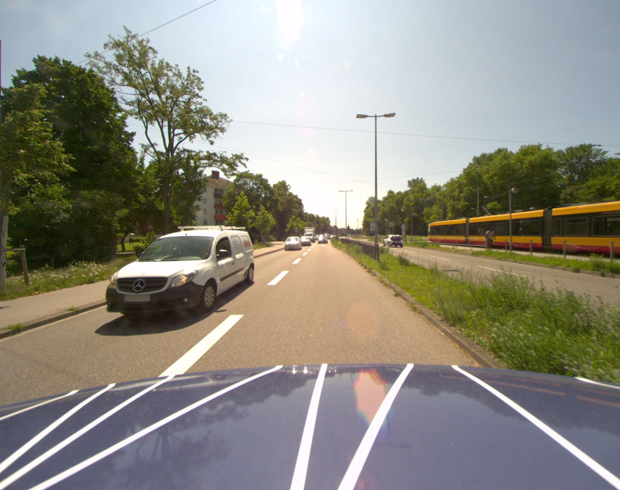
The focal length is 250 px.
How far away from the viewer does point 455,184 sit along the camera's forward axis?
76018 mm

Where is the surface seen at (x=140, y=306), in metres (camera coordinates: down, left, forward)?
(1.05, 2.90, 4.61)

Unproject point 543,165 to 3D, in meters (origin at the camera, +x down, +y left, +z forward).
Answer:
(-18.68, -55.22, 55.96)

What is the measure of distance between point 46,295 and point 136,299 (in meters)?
5.24

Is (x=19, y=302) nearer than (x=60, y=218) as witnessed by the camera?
Yes

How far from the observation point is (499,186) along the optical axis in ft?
207

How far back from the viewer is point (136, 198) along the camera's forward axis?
20415mm

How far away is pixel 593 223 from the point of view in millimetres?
14930

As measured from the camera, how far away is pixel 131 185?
20.4 meters

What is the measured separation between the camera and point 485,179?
68550mm

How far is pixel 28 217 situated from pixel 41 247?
1377 mm

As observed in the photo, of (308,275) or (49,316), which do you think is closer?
(49,316)

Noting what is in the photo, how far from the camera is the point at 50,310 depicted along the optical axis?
625 centimetres

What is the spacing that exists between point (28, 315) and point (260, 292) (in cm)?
497

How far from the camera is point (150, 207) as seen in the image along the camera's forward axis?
2466 cm

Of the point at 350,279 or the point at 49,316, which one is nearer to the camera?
the point at 49,316

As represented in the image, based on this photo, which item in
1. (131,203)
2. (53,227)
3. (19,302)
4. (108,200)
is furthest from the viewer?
(131,203)

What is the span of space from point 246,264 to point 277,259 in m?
9.71

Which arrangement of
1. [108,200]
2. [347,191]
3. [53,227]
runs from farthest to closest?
[347,191] > [108,200] > [53,227]

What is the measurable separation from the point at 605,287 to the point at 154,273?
12.8 metres

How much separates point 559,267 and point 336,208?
2409 inches

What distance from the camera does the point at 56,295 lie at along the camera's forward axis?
7831 millimetres

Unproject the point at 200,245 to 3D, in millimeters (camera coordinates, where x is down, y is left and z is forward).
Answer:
(1, 2561, 6187)
